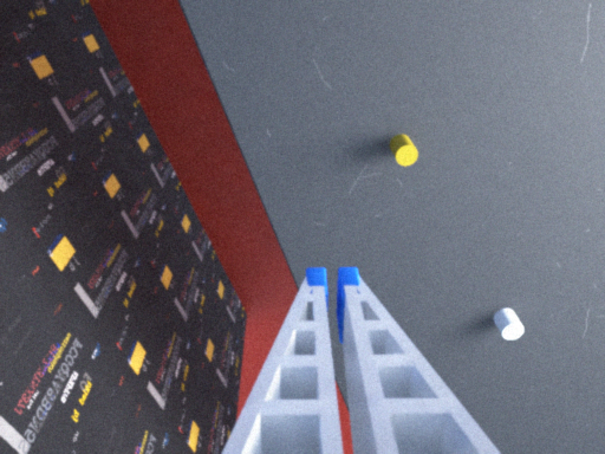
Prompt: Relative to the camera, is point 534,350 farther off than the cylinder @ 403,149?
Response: yes

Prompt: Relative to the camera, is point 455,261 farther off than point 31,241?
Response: no

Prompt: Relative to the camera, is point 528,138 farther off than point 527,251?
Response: no

